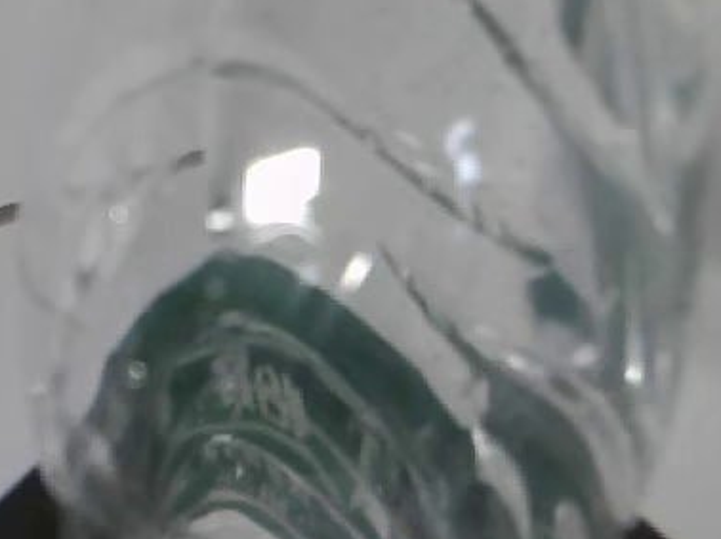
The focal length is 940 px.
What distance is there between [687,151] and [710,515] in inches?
5.14

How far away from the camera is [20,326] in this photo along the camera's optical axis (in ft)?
1.228

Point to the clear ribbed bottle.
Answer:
(359,240)

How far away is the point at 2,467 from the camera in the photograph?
1.274ft

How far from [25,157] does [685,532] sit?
28.4 centimetres

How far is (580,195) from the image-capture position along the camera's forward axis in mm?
304

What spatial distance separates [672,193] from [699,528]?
12.6 cm

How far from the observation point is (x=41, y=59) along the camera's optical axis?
1.185 feet

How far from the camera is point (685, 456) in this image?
341 millimetres

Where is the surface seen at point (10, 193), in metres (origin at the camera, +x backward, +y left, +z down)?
(-0.365, 0.139, -0.030)

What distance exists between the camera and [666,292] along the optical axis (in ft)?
1.012

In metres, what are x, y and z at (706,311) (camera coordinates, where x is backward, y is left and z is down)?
(-0.310, -0.110, 0.013)

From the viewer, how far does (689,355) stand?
32.3 cm

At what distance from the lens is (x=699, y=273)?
1.006 feet
